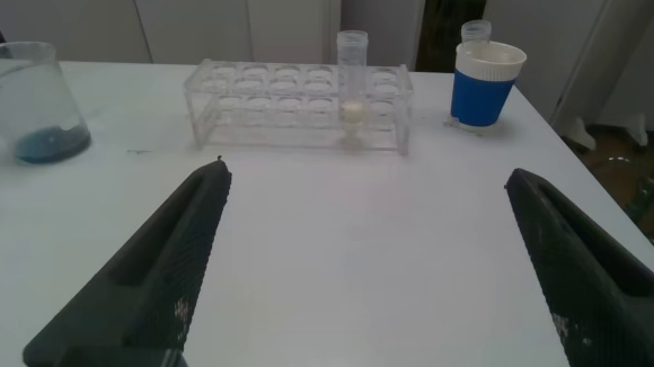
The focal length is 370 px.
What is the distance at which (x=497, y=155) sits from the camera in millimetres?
408

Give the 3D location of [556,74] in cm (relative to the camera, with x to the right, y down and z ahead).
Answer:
(92.0, -43.5, 143.8)

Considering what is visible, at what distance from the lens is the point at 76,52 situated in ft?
4.27

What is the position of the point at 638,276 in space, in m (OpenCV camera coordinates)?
(0.068, 0.020, 0.076)

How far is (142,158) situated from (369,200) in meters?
0.25

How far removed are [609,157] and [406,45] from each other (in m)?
1.16

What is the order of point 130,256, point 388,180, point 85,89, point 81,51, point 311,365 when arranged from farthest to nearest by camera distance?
point 81,51
point 85,89
point 388,180
point 311,365
point 130,256

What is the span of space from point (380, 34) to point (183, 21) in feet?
2.33

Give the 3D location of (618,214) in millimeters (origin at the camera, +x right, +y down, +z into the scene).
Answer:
(276, 29, 334)

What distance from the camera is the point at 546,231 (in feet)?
0.31

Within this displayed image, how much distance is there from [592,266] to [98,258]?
1.072 ft

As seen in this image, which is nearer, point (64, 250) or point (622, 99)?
point (64, 250)

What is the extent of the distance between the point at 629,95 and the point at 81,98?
7.021ft

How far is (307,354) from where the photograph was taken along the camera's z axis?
23.4cm

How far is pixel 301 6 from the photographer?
1075 millimetres

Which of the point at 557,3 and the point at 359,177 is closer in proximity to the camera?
the point at 359,177

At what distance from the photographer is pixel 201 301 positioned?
0.870 ft

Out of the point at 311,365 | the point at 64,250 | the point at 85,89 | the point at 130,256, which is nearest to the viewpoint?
the point at 130,256

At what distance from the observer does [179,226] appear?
9.1 cm

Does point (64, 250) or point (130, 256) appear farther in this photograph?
point (64, 250)

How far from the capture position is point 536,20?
1367 millimetres

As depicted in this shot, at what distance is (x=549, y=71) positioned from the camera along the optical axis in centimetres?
144.2

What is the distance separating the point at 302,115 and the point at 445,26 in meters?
2.62
